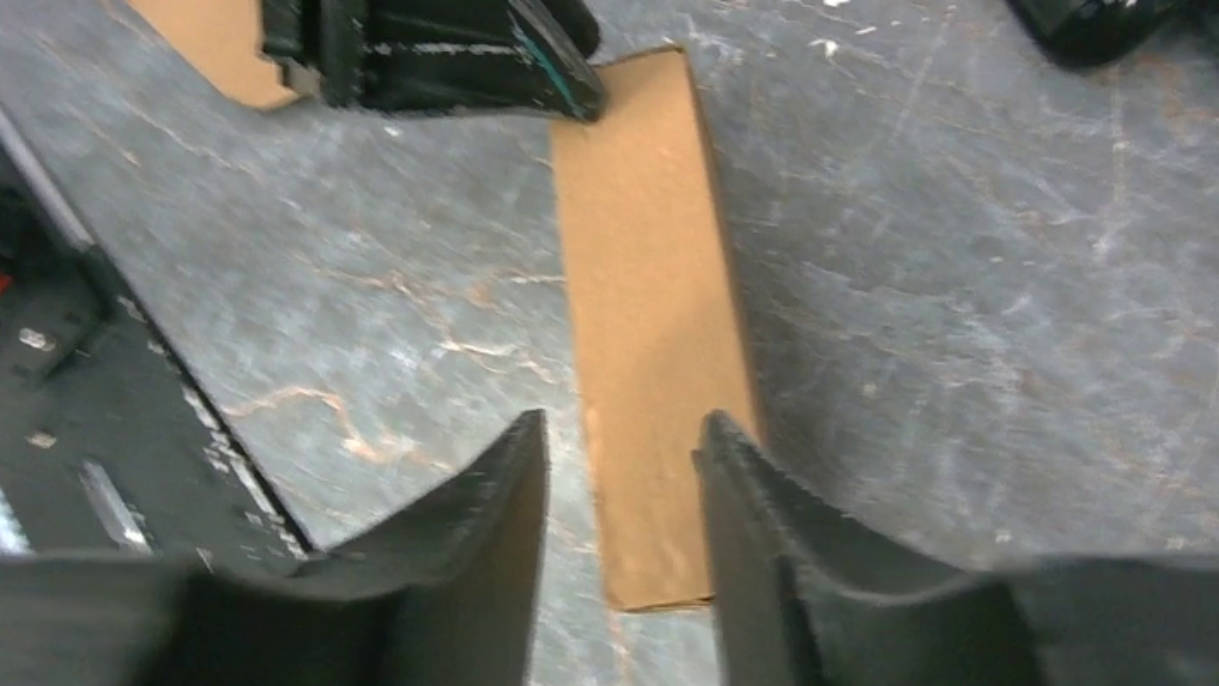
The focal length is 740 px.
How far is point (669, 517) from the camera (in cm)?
20.9
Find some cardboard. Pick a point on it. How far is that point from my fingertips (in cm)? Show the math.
Where the fingertips would meet: at (622, 424), depth ≈ 15.0 cm
Cardboard: at (662, 354), depth ≈ 22.4 cm
Forward = object depth - fingertip depth = 22.4 - 15.0 = 7.4 cm
Right of the fingertips ≈ 1.1 cm
Down from the fingertips ≈ -1.3 cm
Straight-line distance = sqrt(forward^2 + right^2 + down^2) = sqrt(7.4^2 + 1.1^2 + (-1.3)^2) = 7.6 cm
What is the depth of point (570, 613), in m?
0.307
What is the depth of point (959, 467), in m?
0.286
